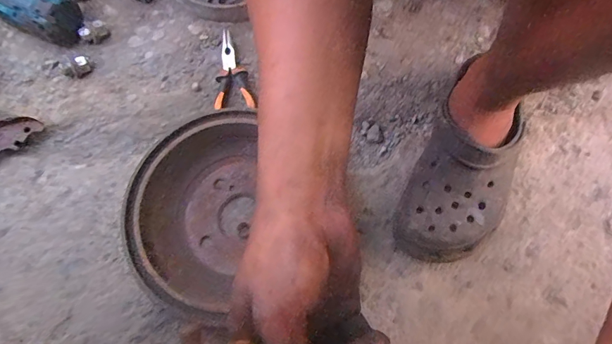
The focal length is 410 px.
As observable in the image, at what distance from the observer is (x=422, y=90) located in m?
0.541

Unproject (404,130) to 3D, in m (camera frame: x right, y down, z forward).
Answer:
(0.128, -0.052, 0.523)

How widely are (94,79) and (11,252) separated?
241mm

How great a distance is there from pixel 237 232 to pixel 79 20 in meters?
0.366

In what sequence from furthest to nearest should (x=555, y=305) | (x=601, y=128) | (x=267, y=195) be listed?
(x=601, y=128)
(x=555, y=305)
(x=267, y=195)

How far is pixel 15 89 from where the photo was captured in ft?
1.861

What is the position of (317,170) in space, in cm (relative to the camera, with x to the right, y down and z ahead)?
(0.7, 0.0, 24.5)

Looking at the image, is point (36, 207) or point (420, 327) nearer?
point (420, 327)

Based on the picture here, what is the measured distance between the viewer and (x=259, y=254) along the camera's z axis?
0.223m

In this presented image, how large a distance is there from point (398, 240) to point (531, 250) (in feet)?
0.549

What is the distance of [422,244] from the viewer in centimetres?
43.4

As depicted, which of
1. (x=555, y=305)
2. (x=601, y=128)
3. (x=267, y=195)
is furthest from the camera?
(x=601, y=128)

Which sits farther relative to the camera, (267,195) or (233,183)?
(233,183)

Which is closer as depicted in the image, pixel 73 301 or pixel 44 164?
pixel 73 301

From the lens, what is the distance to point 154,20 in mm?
595

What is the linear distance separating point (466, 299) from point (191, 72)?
45.5cm

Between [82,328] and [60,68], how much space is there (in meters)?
0.339

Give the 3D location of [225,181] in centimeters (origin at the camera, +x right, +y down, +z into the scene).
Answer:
(-9.7, 1.2, 50.6)

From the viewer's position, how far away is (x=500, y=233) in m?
0.476

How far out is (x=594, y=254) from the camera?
461mm

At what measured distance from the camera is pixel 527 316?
17.82 inches

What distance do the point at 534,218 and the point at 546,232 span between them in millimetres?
20

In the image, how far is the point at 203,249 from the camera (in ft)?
1.584
